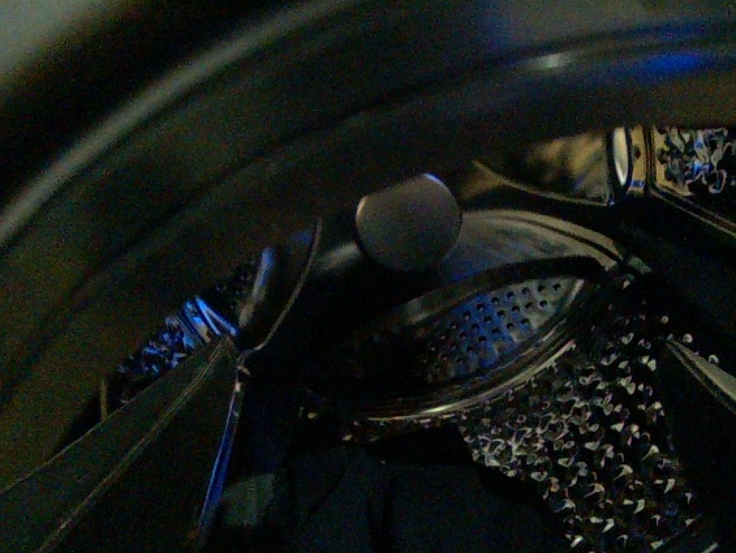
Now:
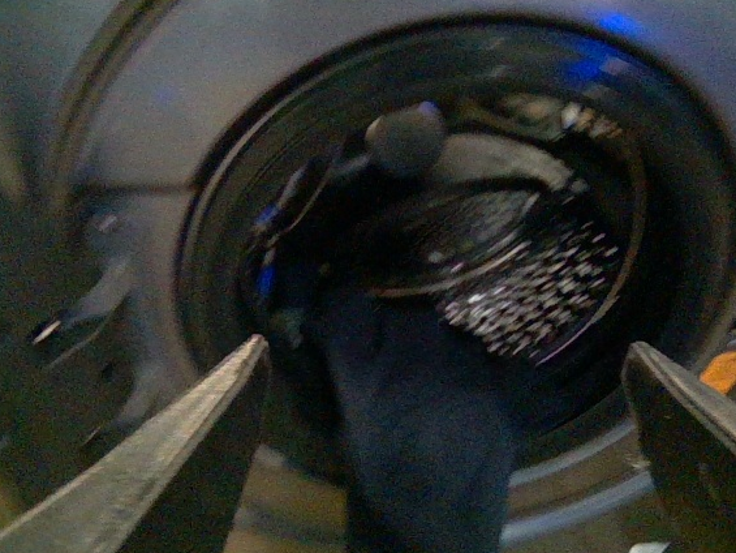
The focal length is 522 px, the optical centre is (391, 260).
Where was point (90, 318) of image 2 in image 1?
out of view
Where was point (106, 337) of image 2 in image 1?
out of view
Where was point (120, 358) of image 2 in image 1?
out of view
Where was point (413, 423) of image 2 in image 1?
out of view
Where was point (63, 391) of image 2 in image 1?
out of view
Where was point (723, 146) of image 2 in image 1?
out of view
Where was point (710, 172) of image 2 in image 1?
out of view
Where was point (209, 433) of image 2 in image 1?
on the gripper
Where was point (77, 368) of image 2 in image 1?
out of view
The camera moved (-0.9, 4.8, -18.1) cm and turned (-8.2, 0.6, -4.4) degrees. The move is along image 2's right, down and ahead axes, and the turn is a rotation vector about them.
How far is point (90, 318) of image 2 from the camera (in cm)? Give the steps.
Match in image 1: out of view, so can't triangulate
Depth by eye ≈ 29.4 cm
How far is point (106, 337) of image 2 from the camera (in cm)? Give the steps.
Match in image 1: out of view, so can't triangulate
Depth by eye ≈ 30.0 cm
